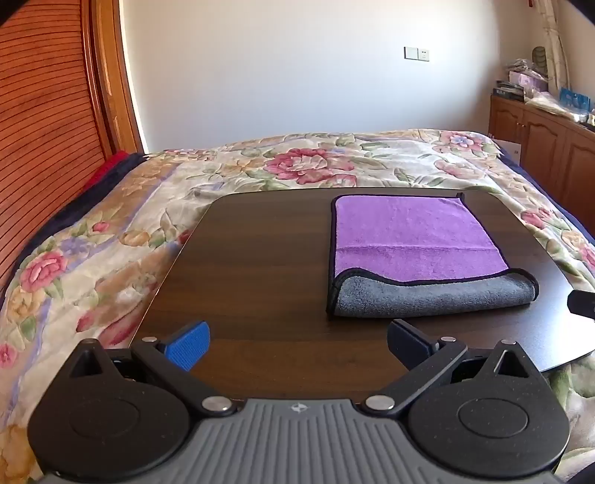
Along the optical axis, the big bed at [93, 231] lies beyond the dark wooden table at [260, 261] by 9.7 cm.
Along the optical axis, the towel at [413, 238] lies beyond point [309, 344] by 12.9 cm.
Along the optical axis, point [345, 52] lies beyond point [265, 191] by 71.0 cm.
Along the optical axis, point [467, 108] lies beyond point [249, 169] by 63.8 cm.
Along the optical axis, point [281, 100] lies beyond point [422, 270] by 116.7 cm.
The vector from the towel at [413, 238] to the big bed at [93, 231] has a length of 66.0 cm.
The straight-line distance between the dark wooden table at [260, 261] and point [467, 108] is 186.8 cm.
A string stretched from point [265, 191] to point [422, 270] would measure 38.9 cm.
